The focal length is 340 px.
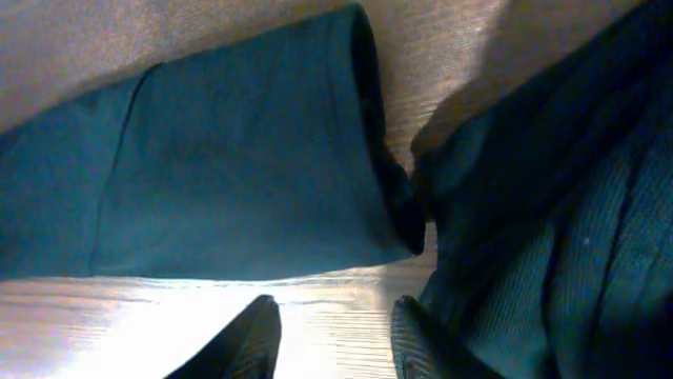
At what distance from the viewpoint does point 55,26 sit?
0.176 metres

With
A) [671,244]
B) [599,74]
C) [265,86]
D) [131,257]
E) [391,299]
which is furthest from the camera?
[131,257]

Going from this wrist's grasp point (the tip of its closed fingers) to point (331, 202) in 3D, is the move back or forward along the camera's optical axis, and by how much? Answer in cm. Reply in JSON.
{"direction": "forward", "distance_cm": 2.0}

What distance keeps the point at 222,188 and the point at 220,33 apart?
6.7cm

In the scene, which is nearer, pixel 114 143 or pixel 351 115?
pixel 351 115

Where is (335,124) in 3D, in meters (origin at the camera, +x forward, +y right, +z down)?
(0.107, 0.001, -0.020)

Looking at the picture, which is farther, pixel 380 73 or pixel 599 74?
pixel 380 73

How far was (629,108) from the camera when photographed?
0.079 meters

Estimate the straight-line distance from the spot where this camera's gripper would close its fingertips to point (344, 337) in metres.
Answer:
0.067

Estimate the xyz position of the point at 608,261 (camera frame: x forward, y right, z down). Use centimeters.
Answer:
(7.3, 6.0, 1.6)

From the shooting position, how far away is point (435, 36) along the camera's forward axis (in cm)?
11.5

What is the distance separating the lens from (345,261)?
126 mm

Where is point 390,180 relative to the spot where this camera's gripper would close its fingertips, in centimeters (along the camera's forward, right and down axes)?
(2.0, 1.9, -3.7)

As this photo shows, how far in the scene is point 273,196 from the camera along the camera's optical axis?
0.399ft

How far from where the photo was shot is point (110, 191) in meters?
0.160

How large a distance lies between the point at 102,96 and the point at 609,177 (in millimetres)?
193

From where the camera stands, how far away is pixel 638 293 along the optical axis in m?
0.072

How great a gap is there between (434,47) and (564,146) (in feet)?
0.173

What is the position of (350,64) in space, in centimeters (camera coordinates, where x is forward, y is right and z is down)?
(10.1, 0.5, -3.7)

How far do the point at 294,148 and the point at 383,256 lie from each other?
0.158ft

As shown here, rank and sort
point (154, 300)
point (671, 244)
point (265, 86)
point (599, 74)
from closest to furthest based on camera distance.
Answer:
point (671, 244)
point (599, 74)
point (265, 86)
point (154, 300)

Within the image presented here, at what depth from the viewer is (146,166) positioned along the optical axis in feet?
0.483

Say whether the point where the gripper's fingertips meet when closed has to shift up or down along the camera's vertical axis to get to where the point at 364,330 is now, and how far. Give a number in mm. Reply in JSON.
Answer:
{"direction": "down", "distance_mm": 27}

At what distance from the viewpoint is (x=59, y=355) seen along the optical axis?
241 mm

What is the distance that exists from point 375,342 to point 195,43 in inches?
6.00

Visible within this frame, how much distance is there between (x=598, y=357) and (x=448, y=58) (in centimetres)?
9.4

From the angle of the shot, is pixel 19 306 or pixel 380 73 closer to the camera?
pixel 380 73
